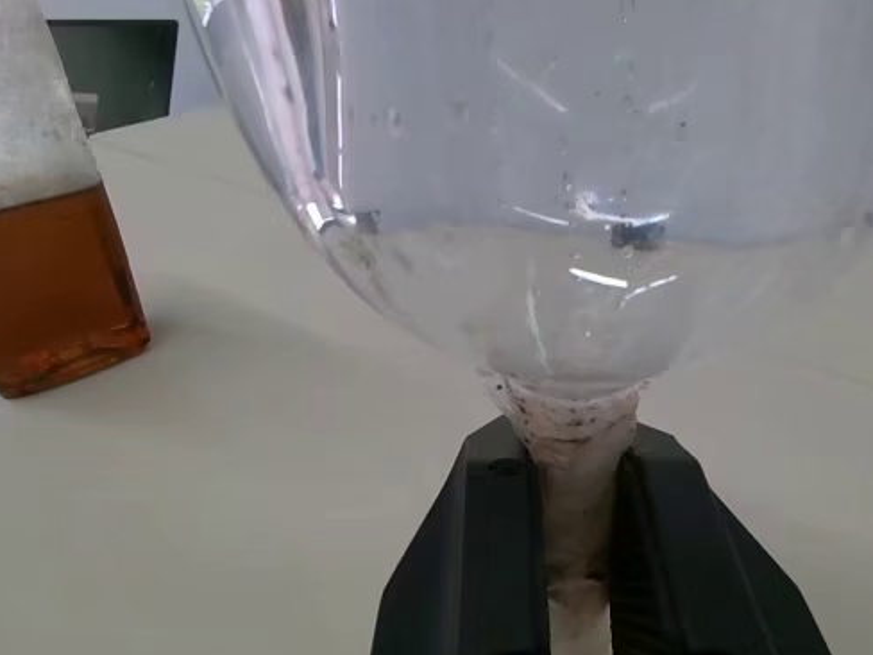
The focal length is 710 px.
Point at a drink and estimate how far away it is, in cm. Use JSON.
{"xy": [58, 280], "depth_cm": 23.7}
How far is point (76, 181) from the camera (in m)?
0.233
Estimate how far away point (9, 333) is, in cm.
23.2
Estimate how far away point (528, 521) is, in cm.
6.8
